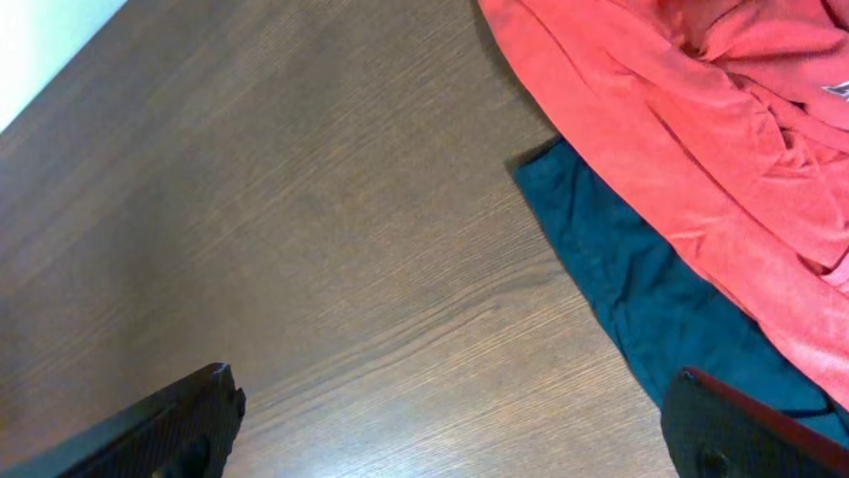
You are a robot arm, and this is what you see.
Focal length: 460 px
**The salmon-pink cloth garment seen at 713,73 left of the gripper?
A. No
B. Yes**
A. No

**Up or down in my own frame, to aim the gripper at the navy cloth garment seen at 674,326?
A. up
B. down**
B. down

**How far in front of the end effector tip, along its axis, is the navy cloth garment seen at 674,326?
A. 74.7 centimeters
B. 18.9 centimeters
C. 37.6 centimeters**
B. 18.9 centimeters

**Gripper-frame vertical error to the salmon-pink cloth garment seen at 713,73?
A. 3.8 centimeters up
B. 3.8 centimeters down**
A. 3.8 centimeters up

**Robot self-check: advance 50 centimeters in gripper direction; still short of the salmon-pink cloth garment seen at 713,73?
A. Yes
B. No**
B. No

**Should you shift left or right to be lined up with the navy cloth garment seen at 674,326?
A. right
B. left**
A. right

